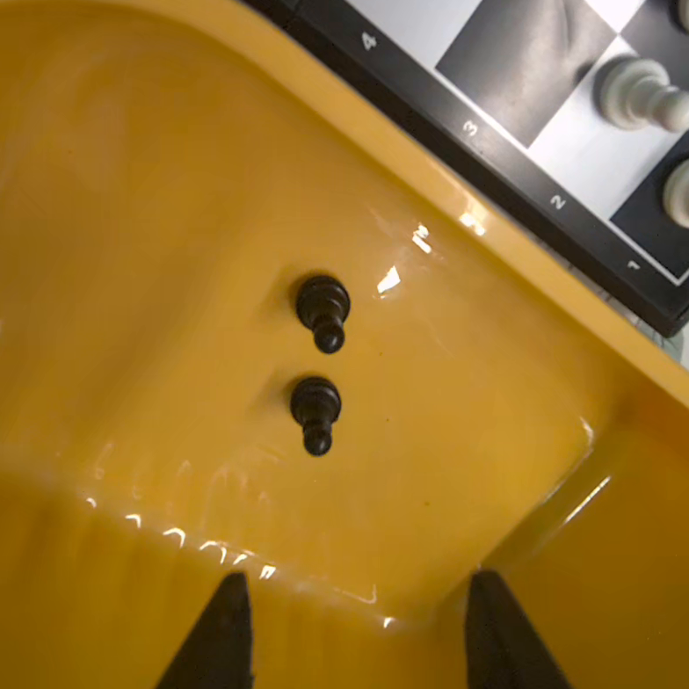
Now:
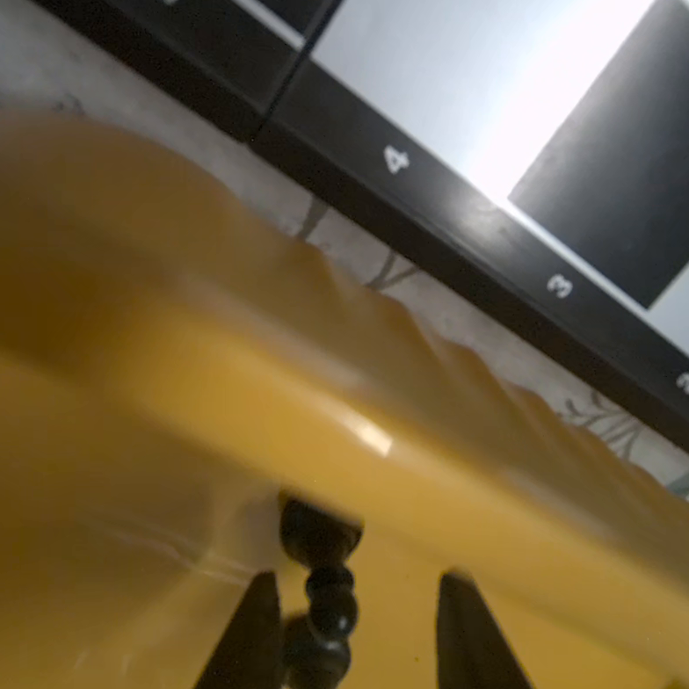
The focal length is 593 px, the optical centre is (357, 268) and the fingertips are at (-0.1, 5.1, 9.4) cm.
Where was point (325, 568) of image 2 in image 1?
[325, 314]
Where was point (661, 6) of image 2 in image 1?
out of view
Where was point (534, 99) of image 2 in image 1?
[449, 7]
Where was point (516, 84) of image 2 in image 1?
out of view
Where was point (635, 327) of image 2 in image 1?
[521, 159]
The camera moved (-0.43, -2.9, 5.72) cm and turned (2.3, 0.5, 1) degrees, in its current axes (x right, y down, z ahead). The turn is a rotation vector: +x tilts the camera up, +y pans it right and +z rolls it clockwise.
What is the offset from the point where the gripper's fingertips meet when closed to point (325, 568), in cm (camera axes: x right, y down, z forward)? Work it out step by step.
Same point in image 1: (325, 314)
Lens distortion: small
Without the rotation = (325, 314) rotated by (-2.3, -0.5, -1) degrees = (321, 339)
Parallax in y = 339 − 568 = -229 px
Pixels from centre = 339 − 268 = 71 px
Depth = (focal length × move down − pixels from centre × move ahead) / parallax = (593 × (-2.9) − 71 × 5.72) / (-229) = (-1719.7 − 406.12) / (-229) = -2125.82 / (-229) = 9.3 cm
Right of the camera ≈ -0.5 cm
Down from the camera ≈ 4.4 cm
Offset = (right, down, depth) − fingertips = (-0.5, 4.4, 9.3) − (-0.1, 5.1, 9.4) = (-0.4, -0.7, -0.1) cm
Between the fingers? yes
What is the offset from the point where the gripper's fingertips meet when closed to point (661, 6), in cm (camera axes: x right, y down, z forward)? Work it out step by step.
Same point in image 1: out of view, so can't triangulate
Depth ≈ 7.5 cm
Right of the camera ≈ 3.9 cm
Down from the camera ≈ -3.1 cm
Offset = (right, down, depth) − fingertips = (3.9, -3.1, 7.5) − (-0.1, 5.1, 9.4) = (4.0, -8.2, -1.9) cm
Between the fingers? no
